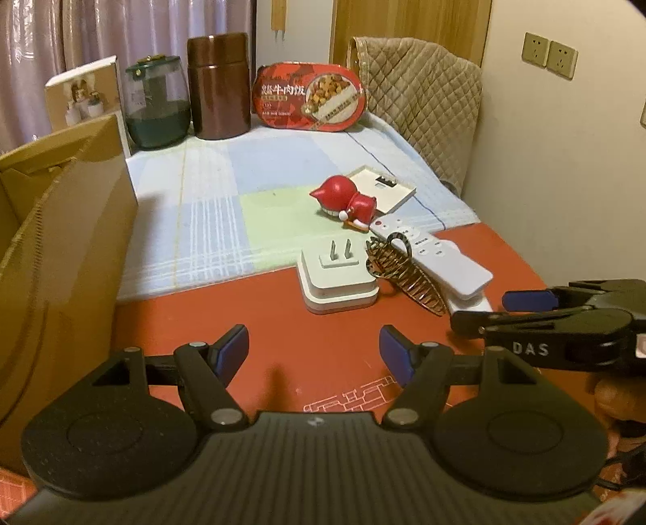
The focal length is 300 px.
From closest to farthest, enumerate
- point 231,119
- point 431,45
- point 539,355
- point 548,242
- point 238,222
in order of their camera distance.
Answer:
point 539,355
point 238,222
point 231,119
point 431,45
point 548,242

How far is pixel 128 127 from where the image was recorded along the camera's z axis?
42.1 cm

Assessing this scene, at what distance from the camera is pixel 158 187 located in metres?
0.373

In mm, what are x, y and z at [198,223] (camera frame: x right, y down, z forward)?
(-132, -38, 322)

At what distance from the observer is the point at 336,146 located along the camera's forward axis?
19.00 inches

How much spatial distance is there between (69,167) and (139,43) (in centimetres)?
128.2

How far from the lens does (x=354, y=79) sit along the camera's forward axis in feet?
1.564

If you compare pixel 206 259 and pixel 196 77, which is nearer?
pixel 206 259

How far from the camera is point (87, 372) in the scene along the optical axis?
149mm

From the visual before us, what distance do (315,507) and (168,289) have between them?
254mm

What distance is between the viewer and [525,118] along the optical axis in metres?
0.619

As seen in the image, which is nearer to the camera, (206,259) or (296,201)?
(206,259)

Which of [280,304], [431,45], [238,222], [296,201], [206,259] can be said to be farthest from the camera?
[431,45]

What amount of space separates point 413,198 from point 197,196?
0.283 meters

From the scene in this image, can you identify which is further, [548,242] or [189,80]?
[548,242]

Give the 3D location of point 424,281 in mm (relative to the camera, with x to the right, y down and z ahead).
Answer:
(99, 22, 262)

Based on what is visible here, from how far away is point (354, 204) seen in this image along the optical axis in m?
0.315

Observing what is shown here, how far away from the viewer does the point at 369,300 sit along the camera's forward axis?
24.8cm

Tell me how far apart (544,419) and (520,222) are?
896mm

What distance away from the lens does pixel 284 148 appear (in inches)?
18.48

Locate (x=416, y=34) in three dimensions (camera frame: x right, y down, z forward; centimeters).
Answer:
(24.9, -54.9, 56.5)

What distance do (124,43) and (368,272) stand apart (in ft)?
4.734

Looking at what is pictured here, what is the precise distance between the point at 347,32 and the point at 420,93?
0.757 ft
